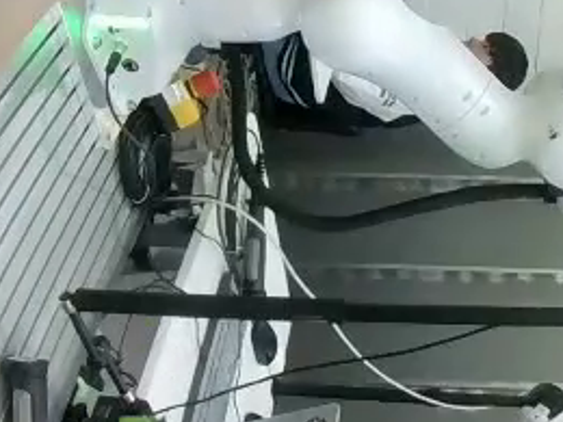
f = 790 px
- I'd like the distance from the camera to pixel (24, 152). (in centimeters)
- 86.4 centimeters.
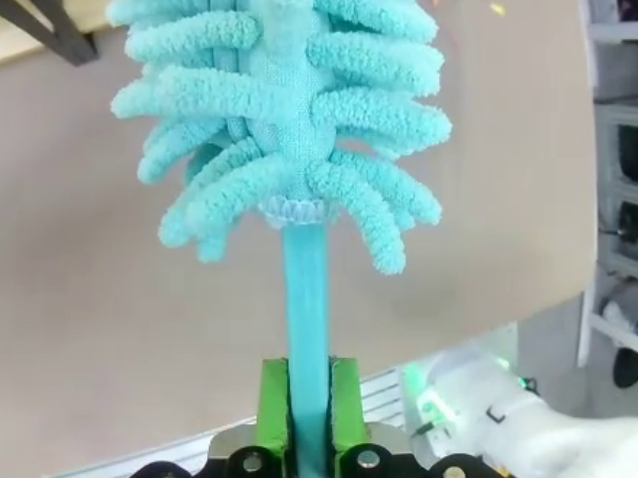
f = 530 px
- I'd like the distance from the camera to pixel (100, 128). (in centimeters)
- 46.3 centimeters.
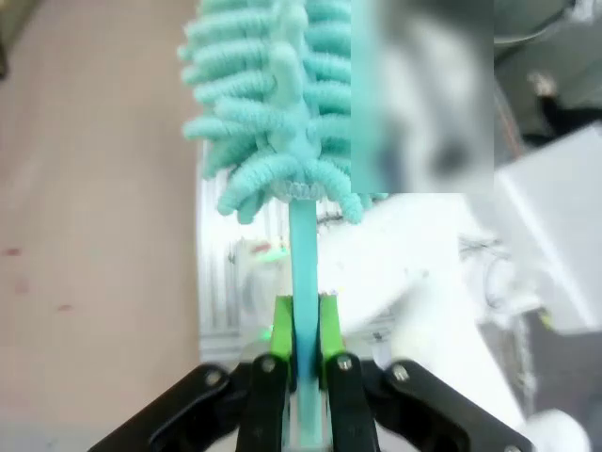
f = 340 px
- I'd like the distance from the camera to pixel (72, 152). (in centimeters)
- 45.9 centimeters.
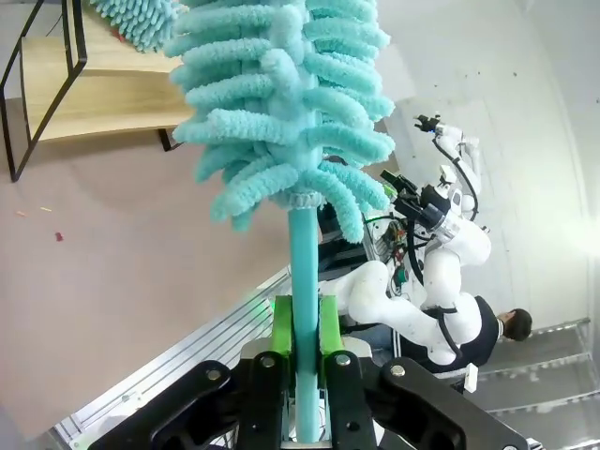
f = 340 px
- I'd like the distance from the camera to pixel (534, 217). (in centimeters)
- 299.6 centimeters.
